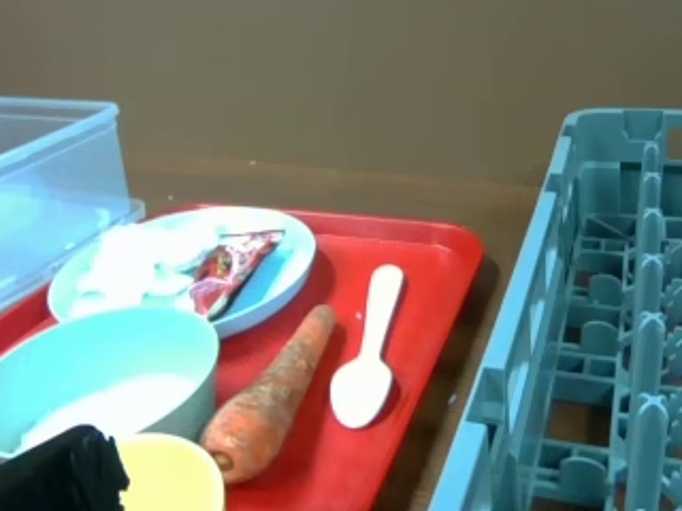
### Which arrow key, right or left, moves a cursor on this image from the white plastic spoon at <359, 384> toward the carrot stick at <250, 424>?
left

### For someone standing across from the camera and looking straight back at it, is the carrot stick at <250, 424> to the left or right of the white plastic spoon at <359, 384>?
right

